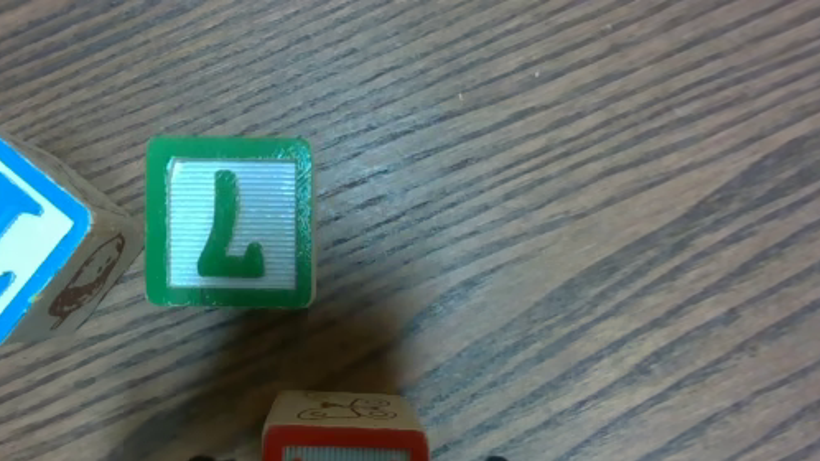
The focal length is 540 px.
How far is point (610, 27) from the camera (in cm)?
12.5
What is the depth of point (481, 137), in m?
0.125
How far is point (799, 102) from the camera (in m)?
0.126
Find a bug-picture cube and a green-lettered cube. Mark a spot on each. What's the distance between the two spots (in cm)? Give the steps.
Bug-picture cube: at (343, 442), depth ≈ 9.4 cm
Green-lettered cube: at (229, 254), depth ≈ 9.4 cm
Difference in the image plane ≈ 3.8 cm
Depth difference = 9.4 - 9.4 = 0.0 cm
Distance = sqrt(difference in the image plane^2 + depth difference^2) = sqrt(3.8^2 + 0.0^2) = 3.8 cm
